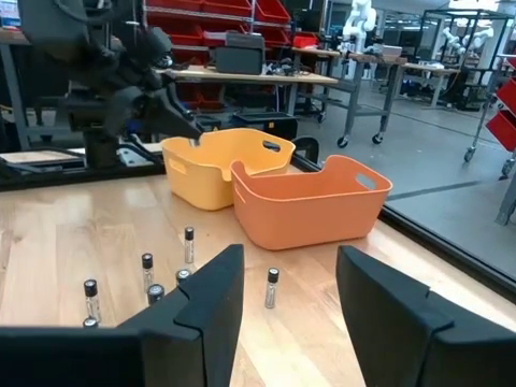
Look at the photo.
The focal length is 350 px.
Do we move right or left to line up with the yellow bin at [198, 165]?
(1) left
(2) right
1
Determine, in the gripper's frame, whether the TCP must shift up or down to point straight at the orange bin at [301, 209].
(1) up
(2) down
2
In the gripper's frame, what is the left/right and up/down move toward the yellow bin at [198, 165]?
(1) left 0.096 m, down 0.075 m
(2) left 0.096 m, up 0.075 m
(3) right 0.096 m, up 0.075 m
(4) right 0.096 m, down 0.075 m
1
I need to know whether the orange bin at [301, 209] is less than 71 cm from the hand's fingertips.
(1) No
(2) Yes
2
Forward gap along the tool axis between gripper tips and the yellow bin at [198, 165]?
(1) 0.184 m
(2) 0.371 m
2
